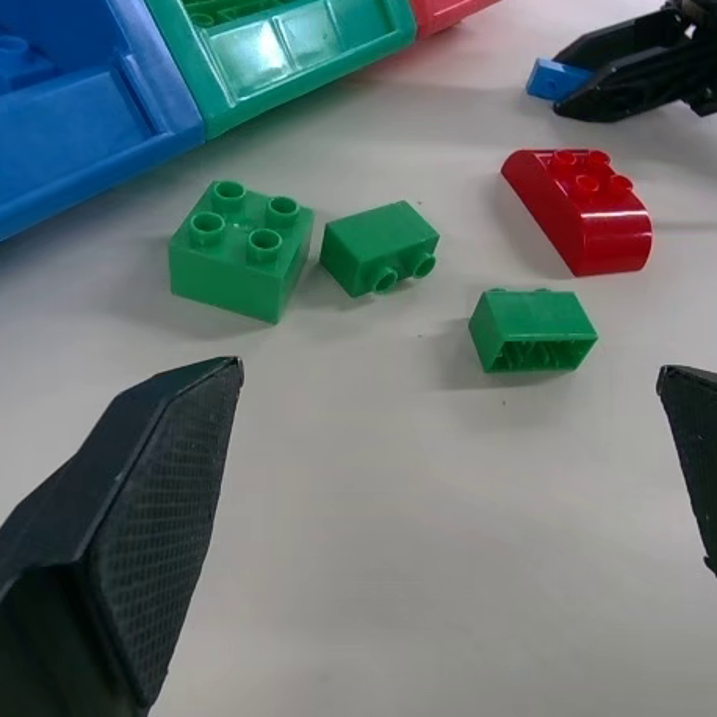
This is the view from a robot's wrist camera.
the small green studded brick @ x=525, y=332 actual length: 0.035 metres
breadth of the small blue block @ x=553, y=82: 0.023 metres
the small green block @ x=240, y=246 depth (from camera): 0.164 metres
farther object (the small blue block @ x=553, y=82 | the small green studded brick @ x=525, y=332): The small blue block
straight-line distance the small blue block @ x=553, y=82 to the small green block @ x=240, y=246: 0.192 metres
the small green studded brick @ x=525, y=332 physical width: 0.023 metres
